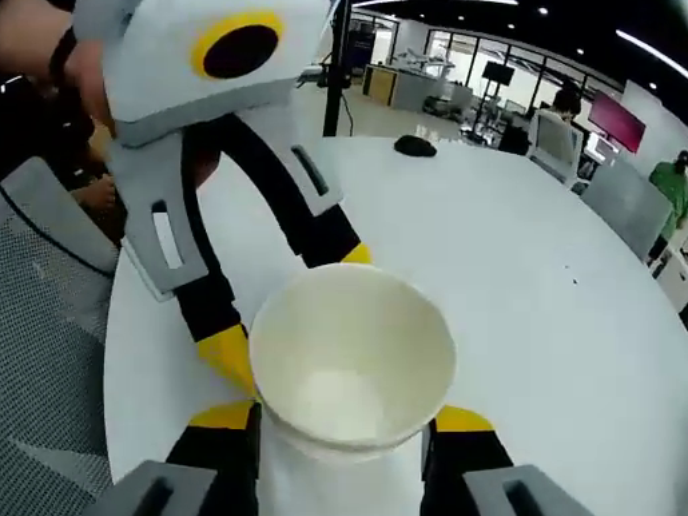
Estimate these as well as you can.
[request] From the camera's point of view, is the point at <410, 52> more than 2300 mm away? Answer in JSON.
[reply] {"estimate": true}
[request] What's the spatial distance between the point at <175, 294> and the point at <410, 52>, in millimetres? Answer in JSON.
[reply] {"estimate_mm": 5737}
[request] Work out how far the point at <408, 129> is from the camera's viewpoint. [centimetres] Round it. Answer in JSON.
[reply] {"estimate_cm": 350}
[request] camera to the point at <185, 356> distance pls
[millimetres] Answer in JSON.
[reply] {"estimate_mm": 189}
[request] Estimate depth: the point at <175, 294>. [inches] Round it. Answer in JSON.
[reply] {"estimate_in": 4}
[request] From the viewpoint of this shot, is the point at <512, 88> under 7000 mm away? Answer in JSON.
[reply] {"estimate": true}
